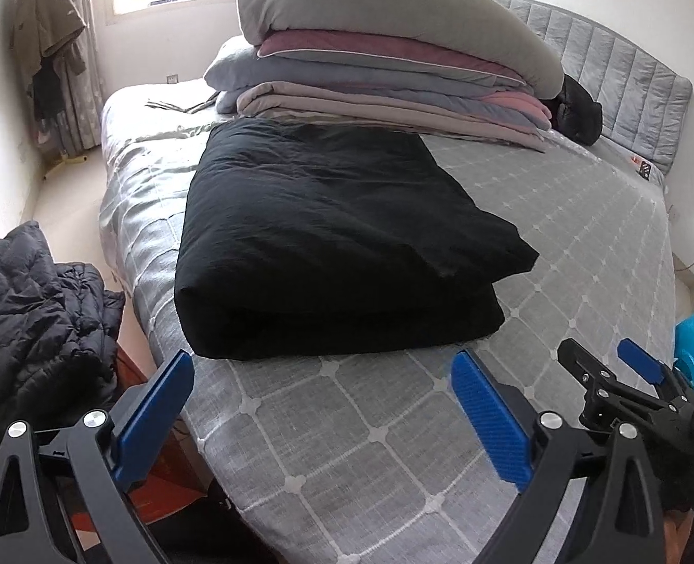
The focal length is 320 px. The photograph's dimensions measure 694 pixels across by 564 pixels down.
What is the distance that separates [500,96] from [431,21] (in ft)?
0.895

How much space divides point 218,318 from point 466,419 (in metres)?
0.200

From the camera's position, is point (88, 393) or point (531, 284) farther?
point (531, 284)

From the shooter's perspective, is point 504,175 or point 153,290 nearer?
point 153,290

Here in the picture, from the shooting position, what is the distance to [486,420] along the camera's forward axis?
8.9cm

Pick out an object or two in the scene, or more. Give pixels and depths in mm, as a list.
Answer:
- black garment (323,240): 208 mm
- bed (375,422): 219 mm

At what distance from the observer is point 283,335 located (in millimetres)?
234

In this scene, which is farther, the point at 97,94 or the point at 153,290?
the point at 97,94

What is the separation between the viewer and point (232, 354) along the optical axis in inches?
8.88

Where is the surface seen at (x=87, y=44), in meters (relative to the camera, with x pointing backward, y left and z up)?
(-0.963, 1.437, 1.334)

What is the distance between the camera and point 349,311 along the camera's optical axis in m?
0.242

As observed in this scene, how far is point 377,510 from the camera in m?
0.170

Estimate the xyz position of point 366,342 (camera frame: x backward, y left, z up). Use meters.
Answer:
(-0.257, -0.016, -0.049)

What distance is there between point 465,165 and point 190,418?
62.0 centimetres

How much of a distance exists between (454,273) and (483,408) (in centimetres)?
14.1

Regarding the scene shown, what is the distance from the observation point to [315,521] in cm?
16.5

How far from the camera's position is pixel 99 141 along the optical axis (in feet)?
4.660

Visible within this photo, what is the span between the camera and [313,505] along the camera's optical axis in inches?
6.76
